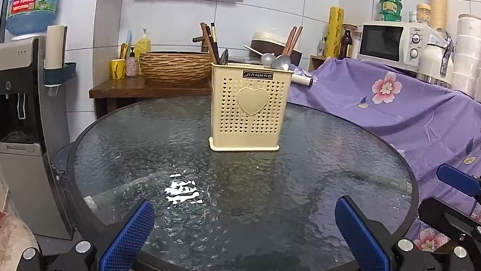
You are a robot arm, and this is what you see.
1. Would turning the camera to the left make the microwave @ (391, 46) drift toward the edge of the frame?
[1] no [2] yes
[2]
2. Was the camera aimed too far right to have the purple floral cloth @ (411, 114) centred?
[1] yes [2] no
[2]
